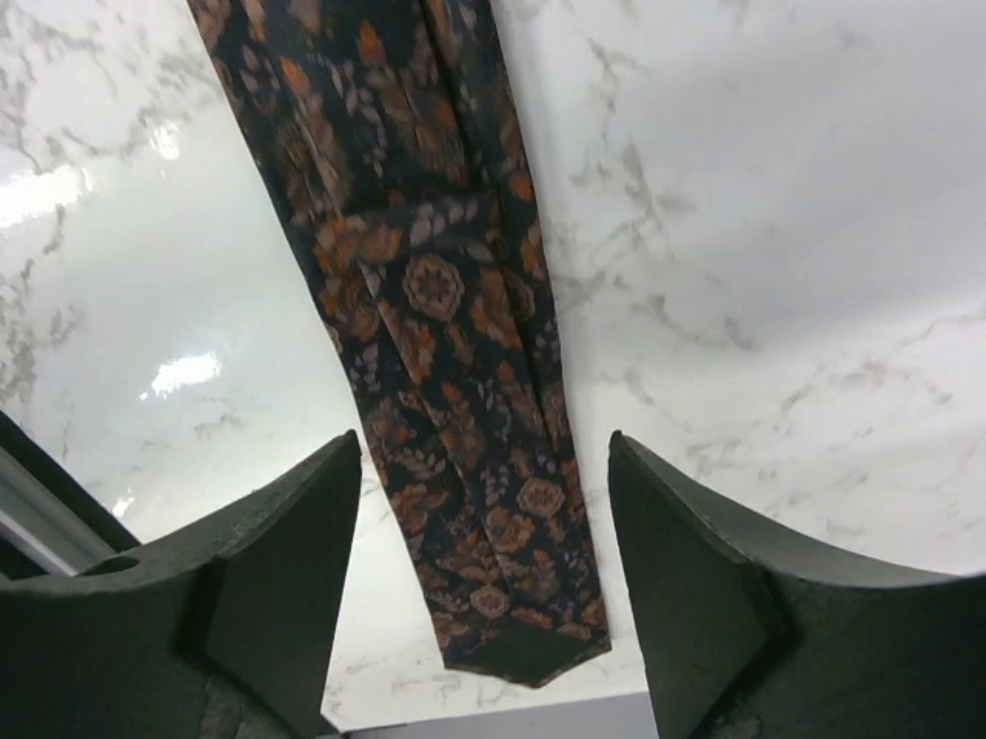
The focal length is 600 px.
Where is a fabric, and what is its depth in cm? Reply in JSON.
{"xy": [375, 107], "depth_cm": 13.3}
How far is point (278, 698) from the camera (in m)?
0.093
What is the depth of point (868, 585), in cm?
6.1
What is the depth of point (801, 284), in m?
0.168
